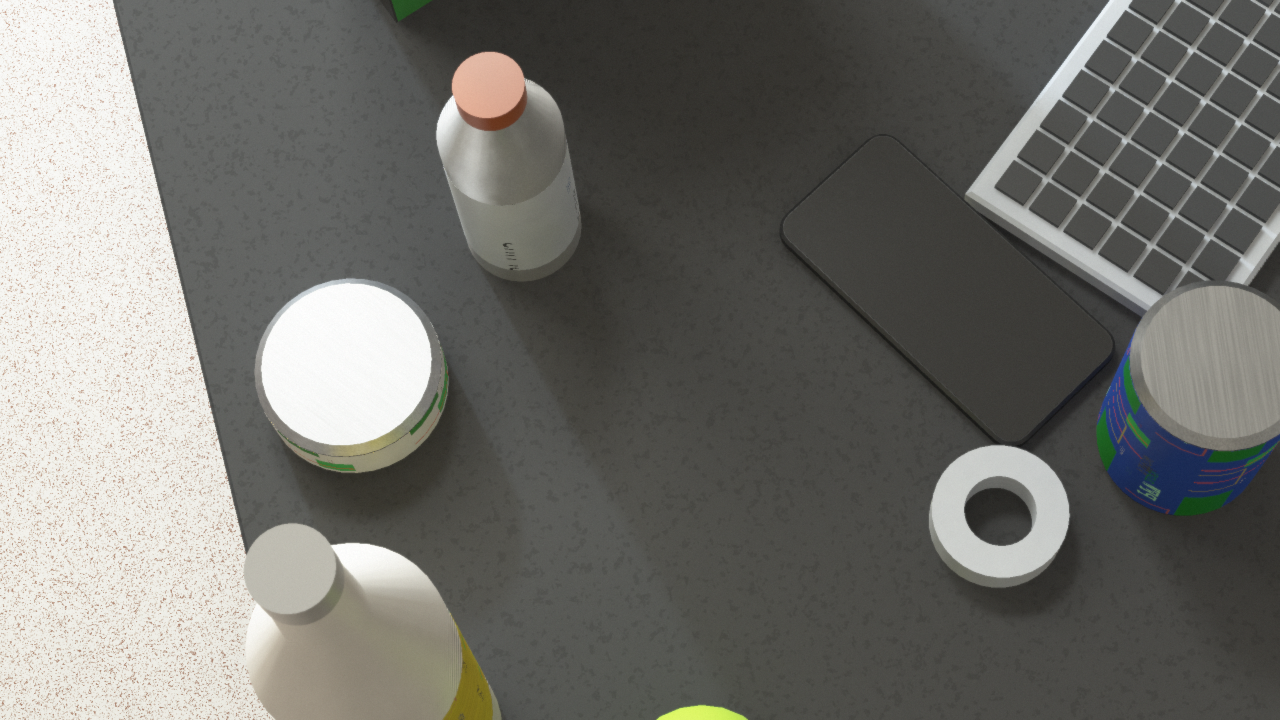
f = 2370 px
Could you check which is nearer to the camera, the bottle at (x=509, y=169) or the point at (x=188, y=335)? Answer: bottle at (x=509, y=169)
Could you check which is nearer to the camera, the point at (x=378, y=598) or the can at (x=352, y=375)? Answer: point at (x=378, y=598)
What depth would a depth sensor at the camera report for the point at (x=1011, y=279)? (Unit: centimeters) A rough figure will do. Answer: 110
Estimate depth: the point at (x=778, y=623). (Unit: centimeters) A rough figure will do. Answer: 106
How far into the scene is the point at (x=1265, y=450), counting from the camera? (Unit: centimeters) A rough figure will do. Answer: 98
